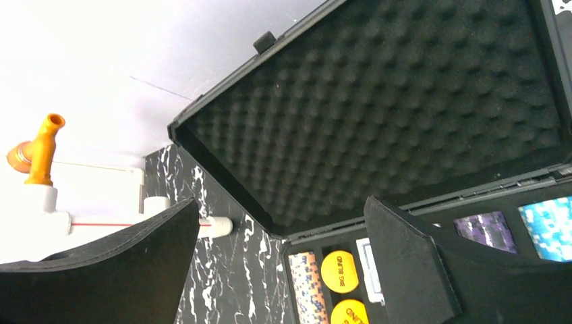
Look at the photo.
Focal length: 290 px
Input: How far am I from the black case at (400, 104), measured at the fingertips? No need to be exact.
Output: 17cm.
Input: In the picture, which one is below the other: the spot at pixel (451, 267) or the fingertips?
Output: The spot at pixel (451, 267).
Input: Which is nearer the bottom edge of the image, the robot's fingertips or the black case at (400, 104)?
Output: The robot's fingertips.
